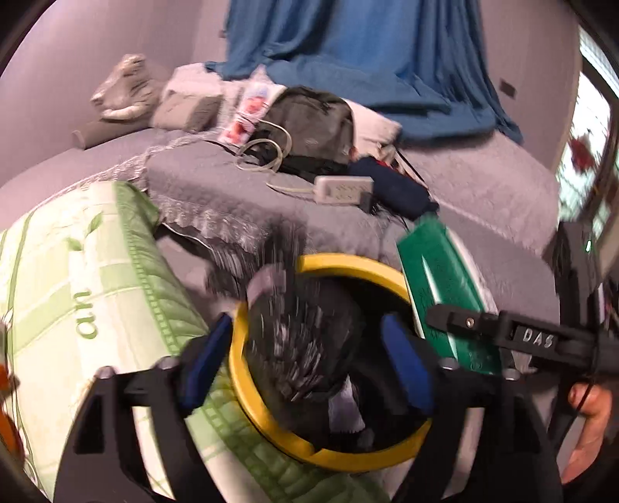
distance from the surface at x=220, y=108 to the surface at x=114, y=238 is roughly 131.2 cm
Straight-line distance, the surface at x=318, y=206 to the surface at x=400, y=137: 60.0 cm.
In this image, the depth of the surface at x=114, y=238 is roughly 23.0 cm.
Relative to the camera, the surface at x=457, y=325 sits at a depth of 13.0 cm.
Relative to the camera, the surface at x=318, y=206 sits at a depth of 65.3 cm.
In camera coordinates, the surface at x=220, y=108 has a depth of 118.2 cm.
